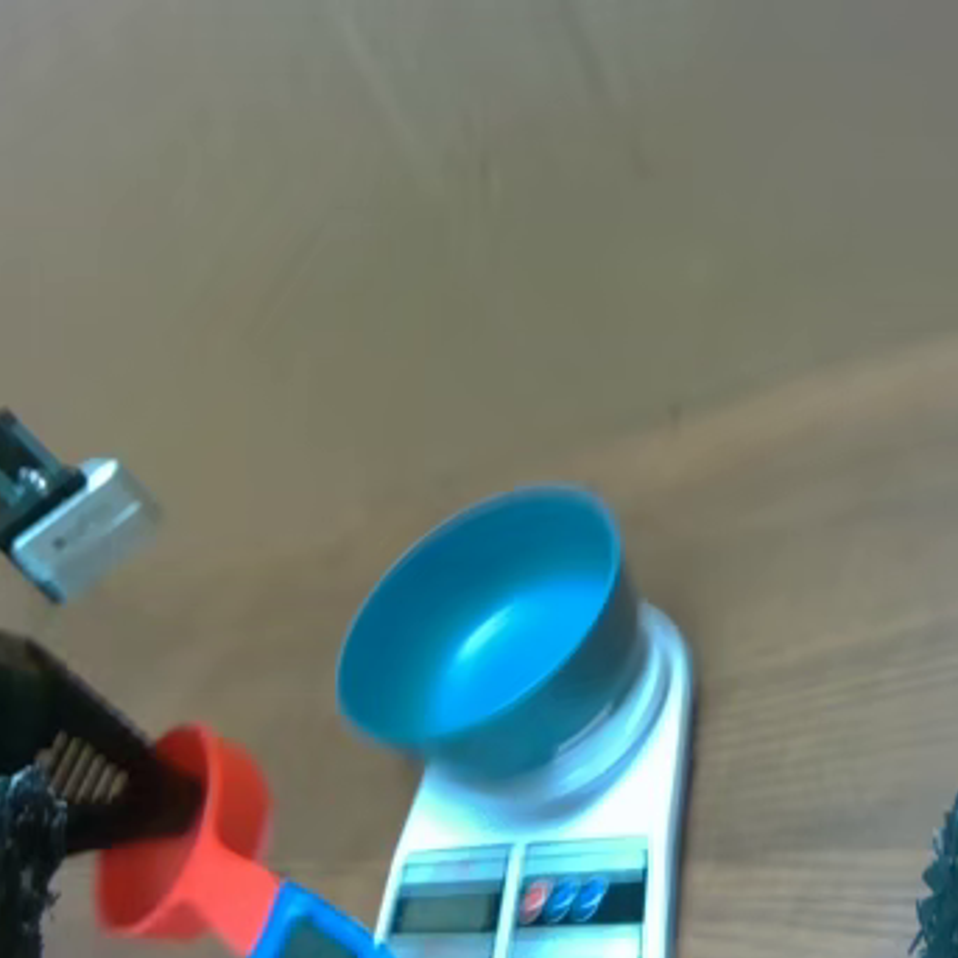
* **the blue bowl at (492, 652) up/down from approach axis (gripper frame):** down: 22.7 centimeters
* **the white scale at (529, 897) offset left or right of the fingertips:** right: 0.9 centimeters
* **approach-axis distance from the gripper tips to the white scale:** 23.1 centimeters
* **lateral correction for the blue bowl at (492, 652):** left
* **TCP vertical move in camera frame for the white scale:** down
